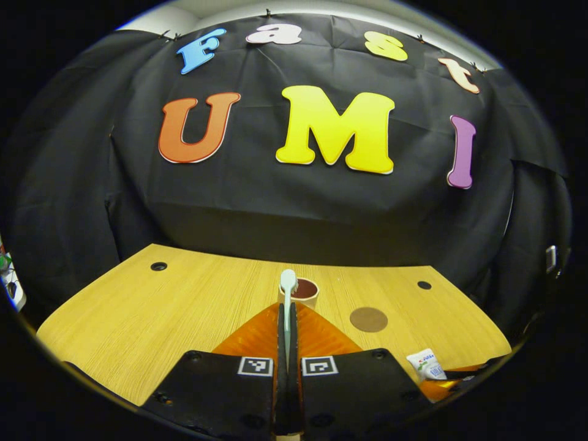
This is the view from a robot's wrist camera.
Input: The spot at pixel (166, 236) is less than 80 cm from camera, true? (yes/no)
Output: yes
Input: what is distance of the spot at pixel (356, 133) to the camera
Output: It's 47.2 cm away.
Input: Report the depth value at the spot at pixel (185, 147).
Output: Somewhere near 48.2 cm.
